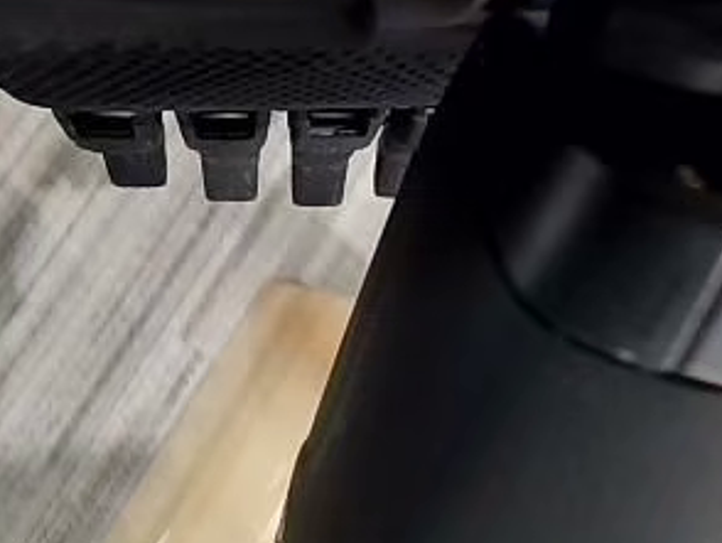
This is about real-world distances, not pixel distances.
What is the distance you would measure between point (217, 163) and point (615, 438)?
16.3 cm

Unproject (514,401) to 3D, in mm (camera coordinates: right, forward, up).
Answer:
(14, 71, -12)

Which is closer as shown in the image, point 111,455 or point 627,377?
point 627,377

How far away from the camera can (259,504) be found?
21.23 inches

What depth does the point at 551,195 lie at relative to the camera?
6.4 centimetres

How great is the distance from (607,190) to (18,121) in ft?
1.829

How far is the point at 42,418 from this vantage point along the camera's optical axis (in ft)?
1.872

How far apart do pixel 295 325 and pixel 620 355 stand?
0.565 metres

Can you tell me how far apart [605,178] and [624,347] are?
0.57 inches

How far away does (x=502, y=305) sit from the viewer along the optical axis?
0.226ft

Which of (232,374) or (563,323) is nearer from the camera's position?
(563,323)

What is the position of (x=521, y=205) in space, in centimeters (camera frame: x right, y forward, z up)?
(1.4, 6.6, 0.6)

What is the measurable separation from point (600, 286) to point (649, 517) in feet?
0.083

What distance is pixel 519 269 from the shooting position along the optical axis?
67 mm

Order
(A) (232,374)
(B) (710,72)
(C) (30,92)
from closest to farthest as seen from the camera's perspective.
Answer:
(B) (710,72) → (C) (30,92) → (A) (232,374)

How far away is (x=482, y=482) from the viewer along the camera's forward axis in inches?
3.02

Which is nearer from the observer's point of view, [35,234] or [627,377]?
[627,377]

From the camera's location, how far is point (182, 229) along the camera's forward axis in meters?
0.621

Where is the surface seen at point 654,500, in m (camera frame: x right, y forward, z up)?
(0.027, 0.074, -0.021)

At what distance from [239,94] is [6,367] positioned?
52.6 centimetres

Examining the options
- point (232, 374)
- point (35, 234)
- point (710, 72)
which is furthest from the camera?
point (232, 374)

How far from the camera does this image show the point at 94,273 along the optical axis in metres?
0.581

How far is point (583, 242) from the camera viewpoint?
6.4cm
